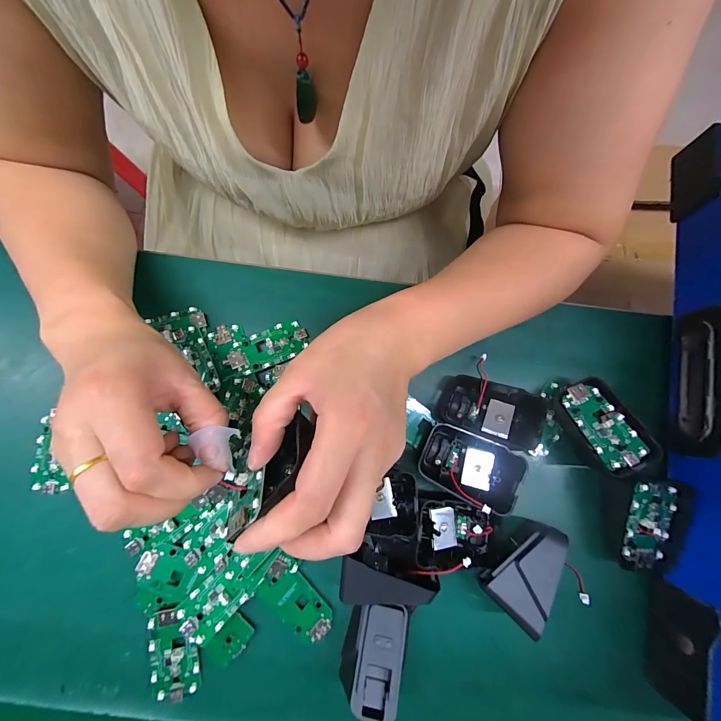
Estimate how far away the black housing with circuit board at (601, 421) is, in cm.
24.9
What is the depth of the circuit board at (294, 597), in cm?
24.0
